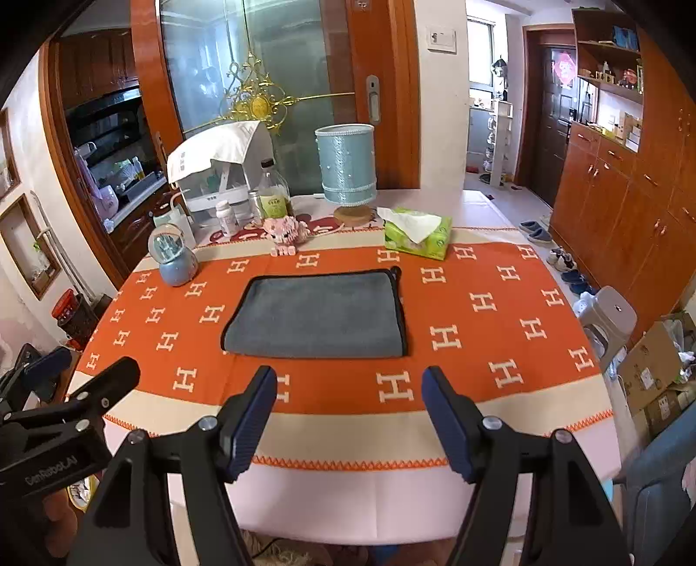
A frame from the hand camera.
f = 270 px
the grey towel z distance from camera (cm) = 44.1
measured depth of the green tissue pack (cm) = 51.0
